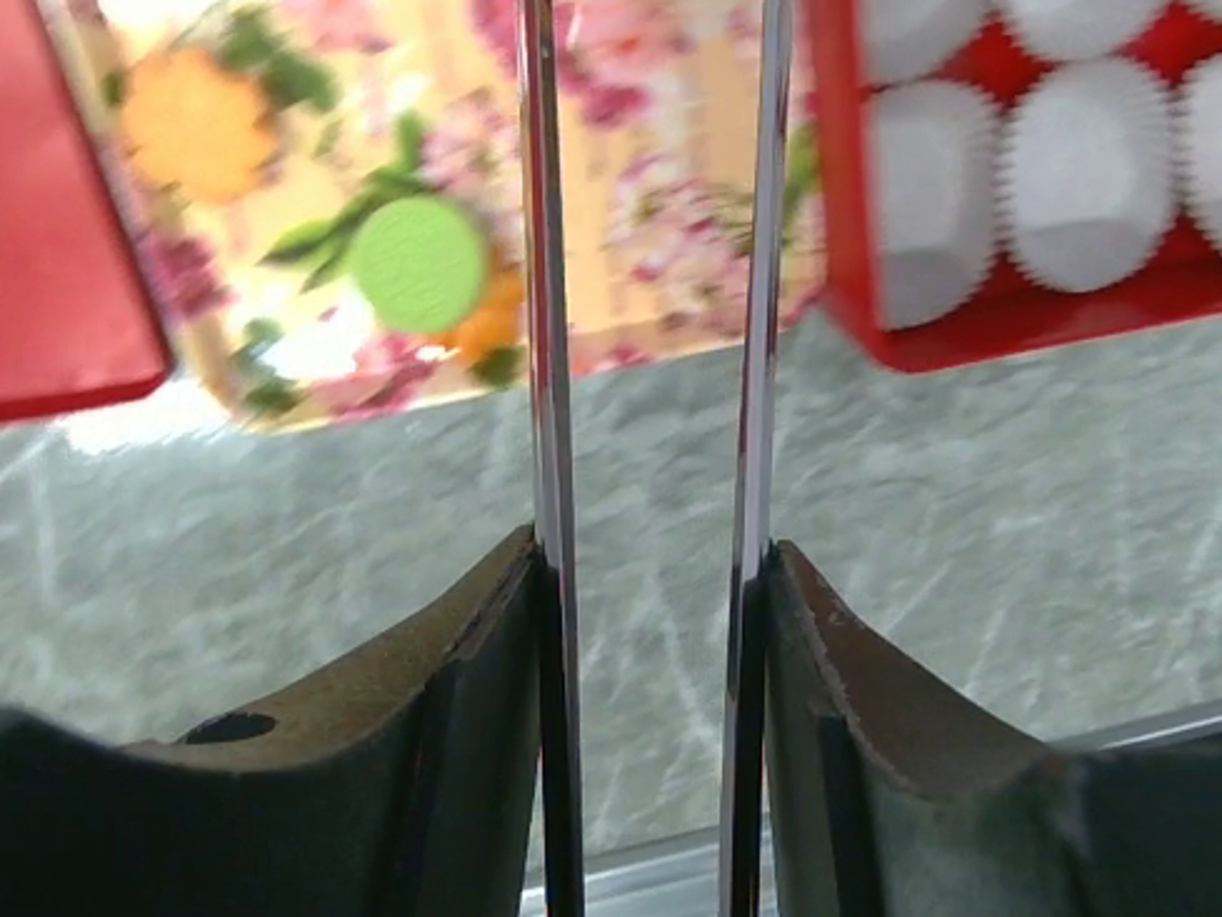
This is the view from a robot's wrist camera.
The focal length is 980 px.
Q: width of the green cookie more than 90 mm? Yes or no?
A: no
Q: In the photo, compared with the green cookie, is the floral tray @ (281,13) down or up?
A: up
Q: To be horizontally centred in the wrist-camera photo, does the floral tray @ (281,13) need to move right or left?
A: right
